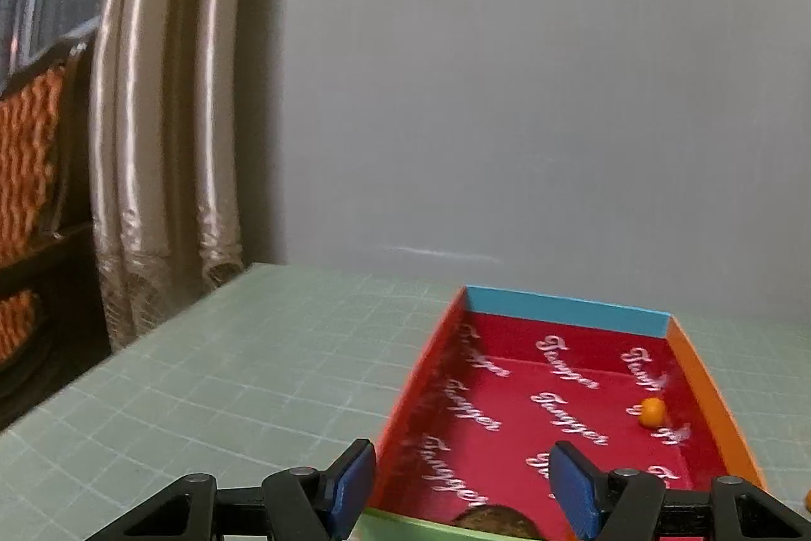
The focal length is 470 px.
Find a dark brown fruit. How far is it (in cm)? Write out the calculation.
Position in the image: (503, 520)
Opposite edges: (461, 513), (536, 526)
Span in pixels = sqrt((536 - 461)**2 + (526 - 513)**2) = 76 px
Real span ~ 3.2 cm
Depth = focal length * real span / span in pixels = 470 * 3.2 / 76 = 19.8 cm
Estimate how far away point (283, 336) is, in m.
0.379
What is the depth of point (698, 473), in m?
0.234
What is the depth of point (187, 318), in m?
0.395
